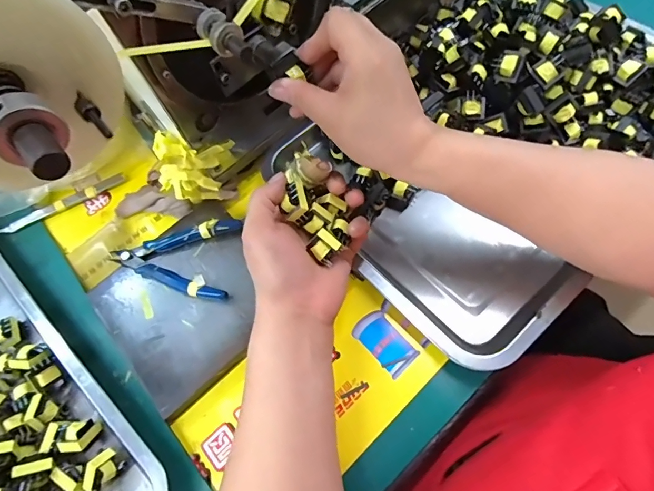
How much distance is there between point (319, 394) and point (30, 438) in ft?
0.790

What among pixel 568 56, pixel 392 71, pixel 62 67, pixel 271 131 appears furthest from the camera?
pixel 271 131

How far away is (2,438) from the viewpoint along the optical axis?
1.043 feet

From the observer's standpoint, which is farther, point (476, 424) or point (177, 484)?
point (476, 424)

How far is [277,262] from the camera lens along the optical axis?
285 mm

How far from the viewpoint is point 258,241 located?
287mm

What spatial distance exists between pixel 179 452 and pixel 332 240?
0.199m

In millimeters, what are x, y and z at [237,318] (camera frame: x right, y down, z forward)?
(-76, 62, 357)

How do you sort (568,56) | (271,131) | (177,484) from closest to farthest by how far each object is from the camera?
(177,484), (568,56), (271,131)

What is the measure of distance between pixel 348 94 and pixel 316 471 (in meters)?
0.240

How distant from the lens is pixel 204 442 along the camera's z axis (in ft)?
1.079

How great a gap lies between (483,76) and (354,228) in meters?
0.188

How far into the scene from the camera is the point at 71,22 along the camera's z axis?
188 millimetres

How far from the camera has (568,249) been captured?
0.974ft

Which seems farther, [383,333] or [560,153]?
[383,333]

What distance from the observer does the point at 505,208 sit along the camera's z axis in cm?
29.6

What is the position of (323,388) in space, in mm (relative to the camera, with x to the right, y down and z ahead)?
(-2, 97, 285)

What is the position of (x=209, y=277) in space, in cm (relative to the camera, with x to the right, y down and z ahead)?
(-10.5, 2.9, 37.3)

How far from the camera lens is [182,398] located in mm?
331

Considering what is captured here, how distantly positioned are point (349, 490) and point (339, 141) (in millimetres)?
240

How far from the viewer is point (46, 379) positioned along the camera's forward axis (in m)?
0.343

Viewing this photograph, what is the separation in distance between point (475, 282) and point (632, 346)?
0.815 feet

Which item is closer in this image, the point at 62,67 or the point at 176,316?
the point at 62,67
